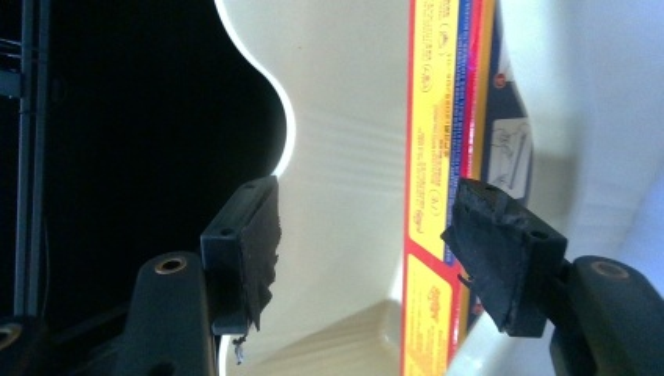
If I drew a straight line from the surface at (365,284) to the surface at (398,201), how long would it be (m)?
around 0.074 m
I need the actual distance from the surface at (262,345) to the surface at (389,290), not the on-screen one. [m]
around 0.114 m
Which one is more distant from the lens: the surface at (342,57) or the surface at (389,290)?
the surface at (389,290)
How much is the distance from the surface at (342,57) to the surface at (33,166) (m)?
around 0.736 m
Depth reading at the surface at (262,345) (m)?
around 0.249 m
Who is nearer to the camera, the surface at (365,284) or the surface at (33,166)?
the surface at (365,284)
